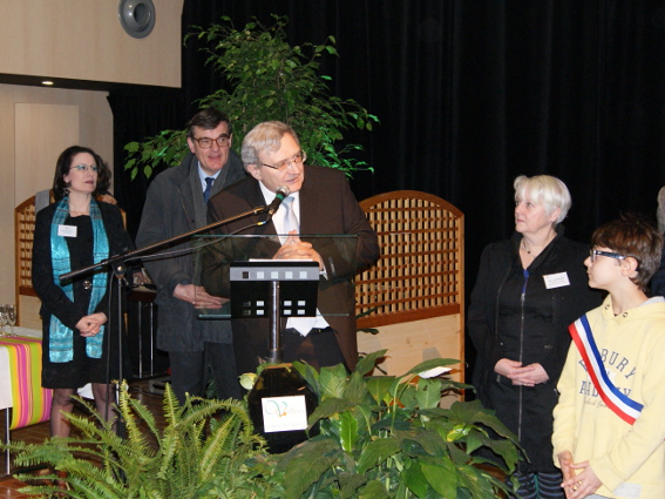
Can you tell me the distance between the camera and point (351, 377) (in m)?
2.24

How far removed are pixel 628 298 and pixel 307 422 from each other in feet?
3.42

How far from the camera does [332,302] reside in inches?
96.7

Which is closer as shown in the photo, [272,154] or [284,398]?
[284,398]

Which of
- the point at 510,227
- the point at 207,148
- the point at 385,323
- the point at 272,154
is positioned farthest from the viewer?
the point at 510,227

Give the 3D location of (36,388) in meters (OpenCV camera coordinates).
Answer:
(-1.52, 0.71, 4.46)

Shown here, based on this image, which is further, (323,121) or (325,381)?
(323,121)

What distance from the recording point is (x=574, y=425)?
105 inches

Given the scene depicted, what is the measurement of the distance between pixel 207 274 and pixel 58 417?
196 centimetres

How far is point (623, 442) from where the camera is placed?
96.9 inches

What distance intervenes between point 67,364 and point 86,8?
176 inches

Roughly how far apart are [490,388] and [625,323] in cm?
68

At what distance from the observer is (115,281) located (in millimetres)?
3233

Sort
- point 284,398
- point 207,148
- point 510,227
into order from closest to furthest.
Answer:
point 284,398
point 207,148
point 510,227

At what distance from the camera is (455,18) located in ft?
20.0

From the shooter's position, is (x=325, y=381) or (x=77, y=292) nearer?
(x=325, y=381)

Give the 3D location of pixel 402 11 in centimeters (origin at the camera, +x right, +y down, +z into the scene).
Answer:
(51, -174, 645)

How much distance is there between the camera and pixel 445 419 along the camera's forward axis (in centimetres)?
224

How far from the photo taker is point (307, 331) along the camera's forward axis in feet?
8.73

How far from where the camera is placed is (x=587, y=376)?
104 inches

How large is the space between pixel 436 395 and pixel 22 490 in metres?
1.04

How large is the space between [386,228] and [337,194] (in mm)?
1915

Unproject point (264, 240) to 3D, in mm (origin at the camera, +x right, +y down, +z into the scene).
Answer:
(-182, -25, 2338)
